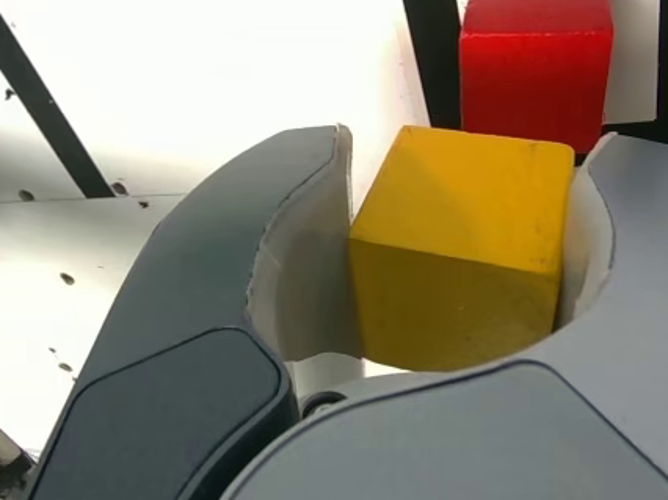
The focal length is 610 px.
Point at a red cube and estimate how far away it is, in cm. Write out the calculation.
Location: (535, 60)
Endpoints: (460, 64), (610, 64)
Size in pixels = 610 - 460 = 150 px
Physical size: about 4.0 cm
Depth = focal length * physical size / size in pixels = 610 * 4.0 / 150 = 16.3 cm
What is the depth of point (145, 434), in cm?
6.5
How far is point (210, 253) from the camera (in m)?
0.086
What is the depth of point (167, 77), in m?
0.256
